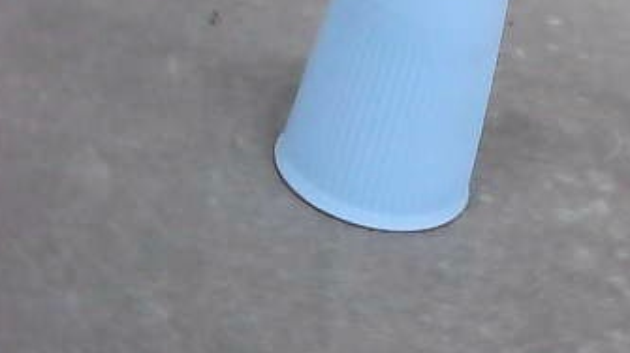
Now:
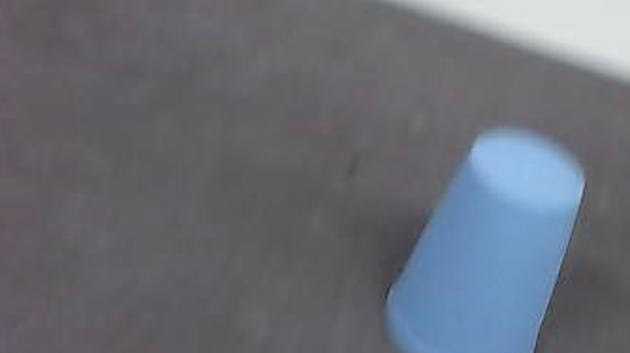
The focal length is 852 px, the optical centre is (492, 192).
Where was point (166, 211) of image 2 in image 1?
out of view
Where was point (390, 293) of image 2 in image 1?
[277, 143]
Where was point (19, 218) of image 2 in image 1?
out of view
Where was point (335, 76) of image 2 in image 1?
out of view
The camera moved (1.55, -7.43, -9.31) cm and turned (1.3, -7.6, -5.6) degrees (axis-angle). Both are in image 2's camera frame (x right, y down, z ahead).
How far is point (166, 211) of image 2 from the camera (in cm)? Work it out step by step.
In image 1: out of view, so can't triangulate
Estimated depth ≈ 46.3 cm
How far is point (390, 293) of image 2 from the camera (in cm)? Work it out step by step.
In image 1: (277, 143)
Lens distortion: small
Corrected for the turn = (277, 143) rotated by (-1.3, 7.6, 5.6) degrees = (399, 149)
Disparity in y = 149 − 293 = -144 px
Pixels from centre = 149 − 192 = -43 px
Depth = (focal length × move down − pixels from centre × move ahead) / disparity = (852 × (-7.43) − (-43) × (-9.31)) / (-144) = (-6330.36 − 400.33) / (-144) = -6730.69 / (-144) = 46.7 cm
